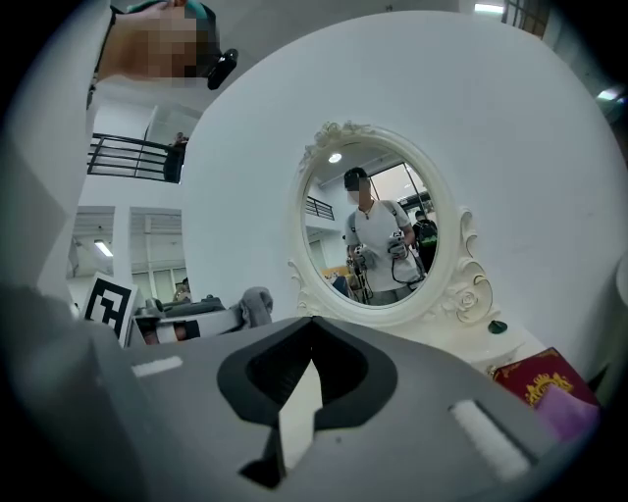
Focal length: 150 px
Would the point at (243, 284) be farther from the viewpoint than the point at (356, 127)? Yes or no?
Yes.
how far the point at (356, 127) from the point at (194, 170)
Approximately 177.7 centimeters.
For this image, is the camera closer to the point at (427, 304) or not, when compared with the point at (345, 112)? Yes or no?
Yes.
Which is nearer to us in this shot, the point at (332, 274) or the point at (194, 170)?
The point at (332, 274).
